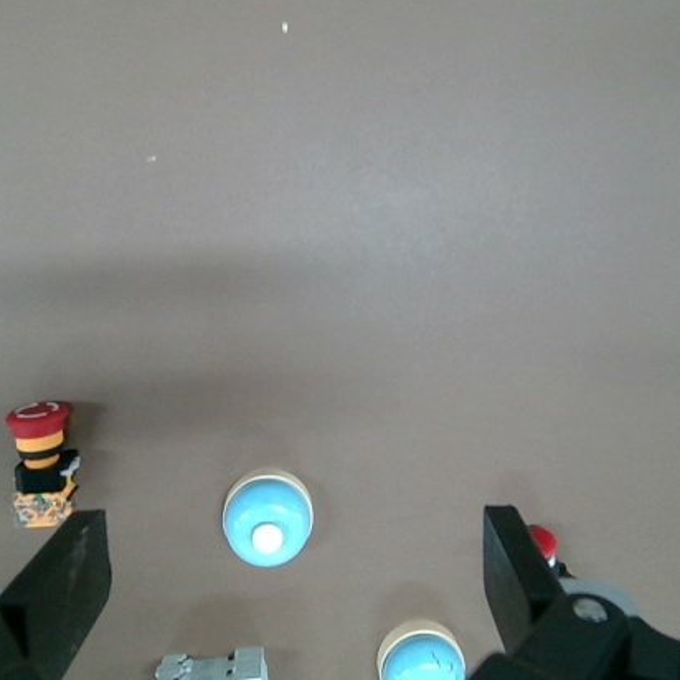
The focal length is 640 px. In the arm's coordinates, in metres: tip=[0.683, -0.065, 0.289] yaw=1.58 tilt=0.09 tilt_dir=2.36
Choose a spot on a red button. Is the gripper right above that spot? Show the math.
Red button: pixel (38, 420)
Spot straight below the gripper: (290, 350)
Gap right in the picture ≈ -0.164 m
Gap up in the picture ≈ -0.037 m
Picture right, in the arm's axes = (cos(yaw), sin(yaw)) = (cos(1.58), sin(1.58)) = (-0.009, 1.000)
Picture up, in the arm's axes = (-sin(yaw), cos(yaw)) = (-1.000, -0.009)
Move = gap right × picture right + gap up × picture up = -0.164 × (-0.009, 1.000) + (-0.037) × (-1.000, -0.009) = (0.038, -0.164) m
Target = tip + move = (0.683, -0.065) + (0.038, -0.164) = (0.721, -0.229) m
Distance to move = √(0.038² + (-0.164)²) = 0.168 m
Lined up (within 0.02 m)? 0.168 ≥ 0.02, so no
